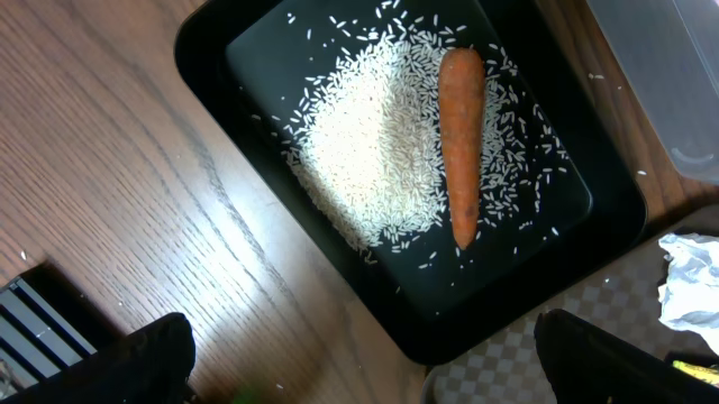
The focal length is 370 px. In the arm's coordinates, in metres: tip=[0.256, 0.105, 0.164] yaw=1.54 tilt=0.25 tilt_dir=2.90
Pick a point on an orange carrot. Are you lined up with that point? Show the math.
Orange carrot: at (461, 135)
Going straight down, the gripper lands at: (348, 200)
Offset right in the picture ≈ 0.071 m
Offset up in the picture ≈ 0.047 m
Picture right, in the arm's axes = (cos(yaw), sin(yaw)) = (cos(1.54), sin(1.54)) = (0.031, 1.000)
Picture up, in the arm's axes = (-sin(yaw), cos(yaw)) = (-1.000, 0.031)
Move = offset right × picture right + offset up × picture up = 0.071 × (0.031, 1.000) + 0.047 × (-1.000, 0.031) = (-0.045, 0.072) m
Goal = tip + move = (0.256, 0.105) + (-0.045, 0.072) = (0.211, 0.177) m
Distance to move = √((-0.045)² + 0.072²) = 0.085 m
Lined up (within 0.02 m)? 0.085 ≥ 0.02, so no
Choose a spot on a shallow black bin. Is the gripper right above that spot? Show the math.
Shallow black bin: at (214, 67)
Going straight down, the gripper lands at: (348, 200)
Offset right in the picture ≈ -0.087 m
Offset up in the picture ≈ 0.088 m
Picture right, in the arm's axes = (cos(yaw), sin(yaw)) = (cos(1.54), sin(1.54)) = (0.031, 1.000)
Picture up, in the arm's axes = (-sin(yaw), cos(yaw)) = (-1.000, 0.031)
Move = offset right × picture right + offset up × picture up = -0.087 × (0.031, 1.000) + 0.088 × (-1.000, 0.031) = (-0.091, -0.084) m
Goal = tip + move = (0.256, 0.105) + (-0.091, -0.084) = (0.165, 0.021) m
Distance to move = √((-0.091)² + (-0.084)²) = 0.124 m
Lined up (within 0.02 m)? 0.124 ≥ 0.02, so no
